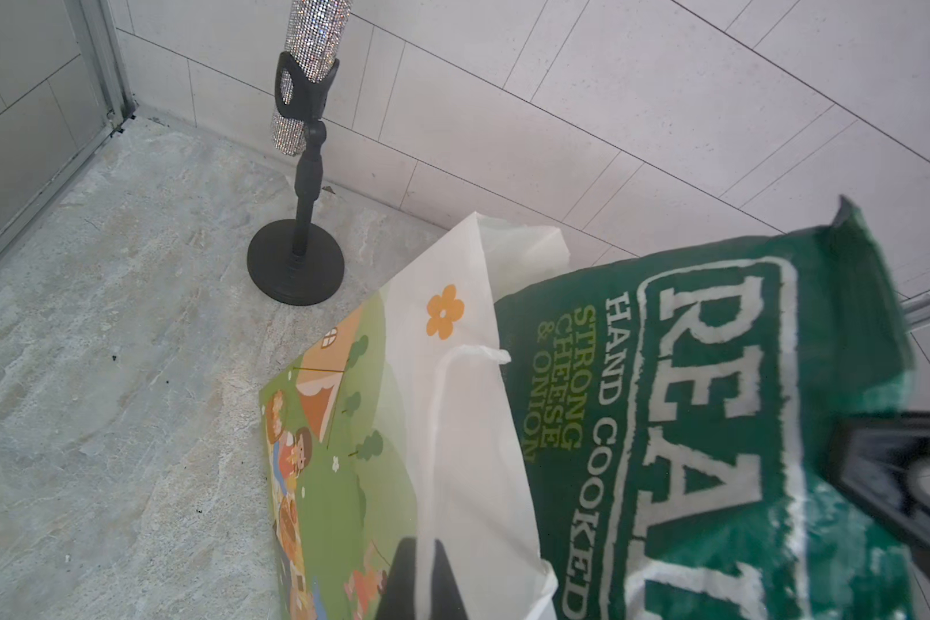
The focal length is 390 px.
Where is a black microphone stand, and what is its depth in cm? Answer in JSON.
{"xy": [296, 259], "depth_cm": 45.9}
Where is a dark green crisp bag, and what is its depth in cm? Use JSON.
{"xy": [688, 369], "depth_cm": 10.7}
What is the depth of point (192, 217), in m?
0.453
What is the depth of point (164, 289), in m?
0.404
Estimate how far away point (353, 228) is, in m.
0.525
